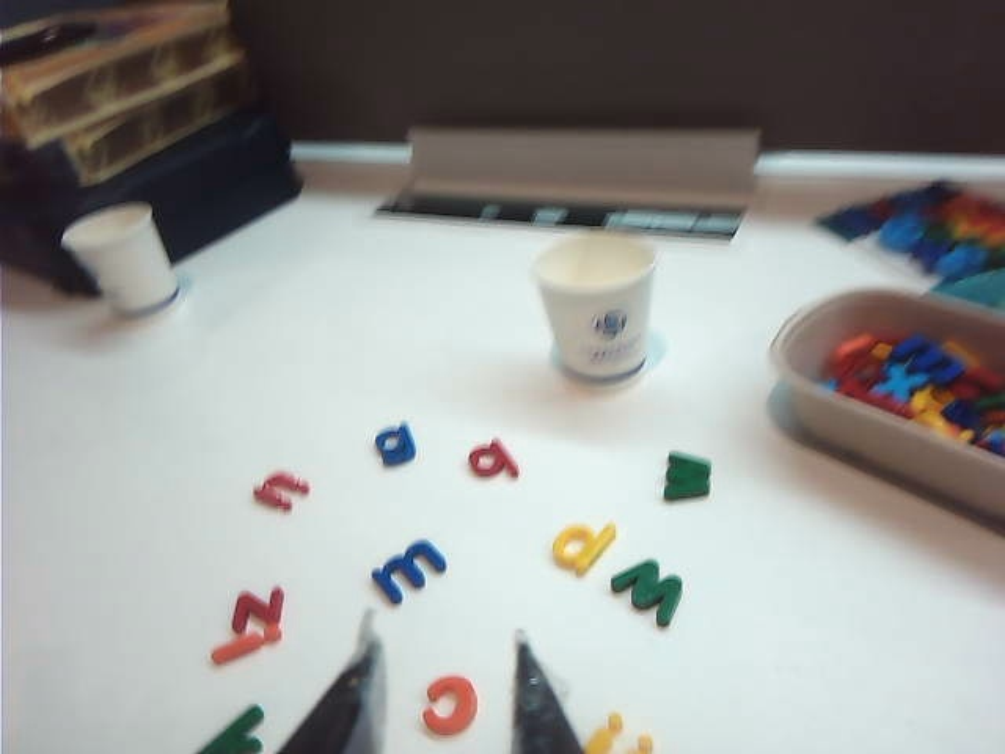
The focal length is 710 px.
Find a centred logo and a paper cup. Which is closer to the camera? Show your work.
Centred logo: pixel (608, 322), depth ≈ 41.2 cm
Paper cup: pixel (113, 242), depth ≈ 57.1 cm
Depths: 41.2 < 57.1
Closer to the camera: centred logo
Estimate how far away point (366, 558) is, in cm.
37.6
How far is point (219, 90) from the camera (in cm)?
79.3
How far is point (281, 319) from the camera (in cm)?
59.6
